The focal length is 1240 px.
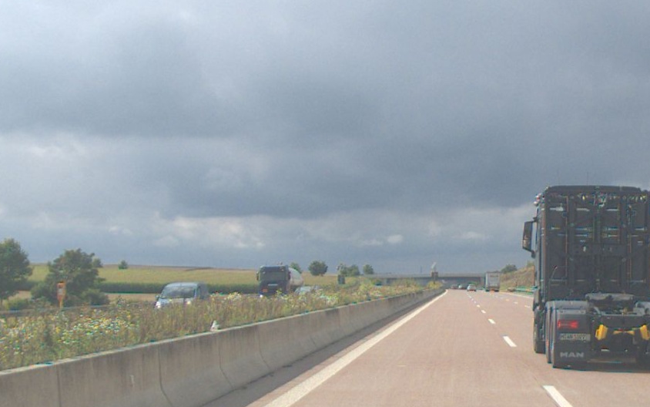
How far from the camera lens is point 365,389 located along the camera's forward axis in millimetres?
18050

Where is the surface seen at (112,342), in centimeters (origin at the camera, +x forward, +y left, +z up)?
(1299, 215, -136)

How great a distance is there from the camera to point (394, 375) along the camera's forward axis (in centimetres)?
2066

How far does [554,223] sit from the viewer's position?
25.4 metres

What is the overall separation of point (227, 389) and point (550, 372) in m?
6.76

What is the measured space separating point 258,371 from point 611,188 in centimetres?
941

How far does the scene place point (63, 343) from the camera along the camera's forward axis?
11513 mm

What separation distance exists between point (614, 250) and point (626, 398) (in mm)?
8766

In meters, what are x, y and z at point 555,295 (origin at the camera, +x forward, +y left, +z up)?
(25.22, -4.73, -1.79)

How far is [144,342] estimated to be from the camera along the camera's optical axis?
46.1ft

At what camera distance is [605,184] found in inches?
1003

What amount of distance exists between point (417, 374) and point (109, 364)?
9520 mm

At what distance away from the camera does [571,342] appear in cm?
2106

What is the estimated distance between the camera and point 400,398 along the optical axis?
16.5 m

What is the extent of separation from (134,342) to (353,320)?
25586 millimetres

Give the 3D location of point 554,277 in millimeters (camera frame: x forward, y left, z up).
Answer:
(25313, -4734, -1440)

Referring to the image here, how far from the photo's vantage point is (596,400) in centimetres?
1624
